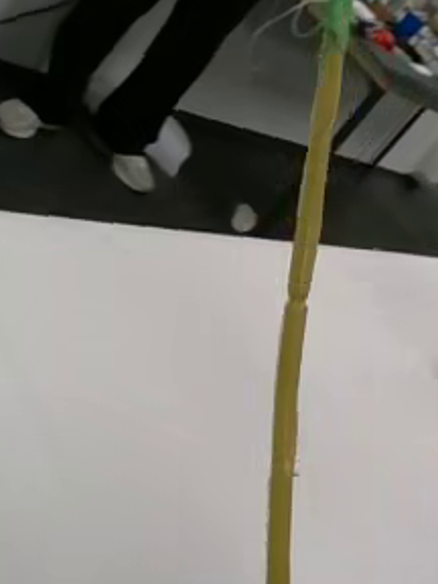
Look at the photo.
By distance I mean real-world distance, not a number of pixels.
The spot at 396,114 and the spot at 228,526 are 3279 mm apart.
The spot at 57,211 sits 1972 mm from the camera.
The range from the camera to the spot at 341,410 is 648 mm.
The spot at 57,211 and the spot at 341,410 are 1443 mm apart.
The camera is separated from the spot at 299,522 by 520 mm.
